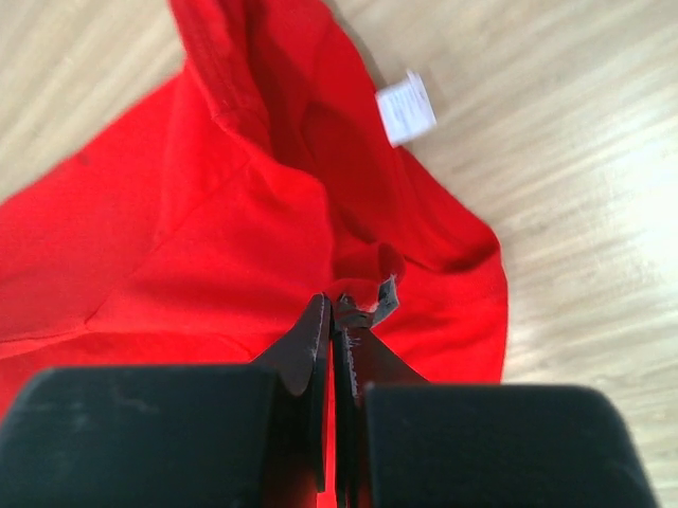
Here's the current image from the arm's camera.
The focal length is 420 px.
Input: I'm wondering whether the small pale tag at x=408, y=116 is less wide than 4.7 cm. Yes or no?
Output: Yes
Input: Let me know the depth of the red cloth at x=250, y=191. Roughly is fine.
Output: Roughly 26 cm
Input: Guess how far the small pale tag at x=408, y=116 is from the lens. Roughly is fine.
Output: Roughly 20 cm
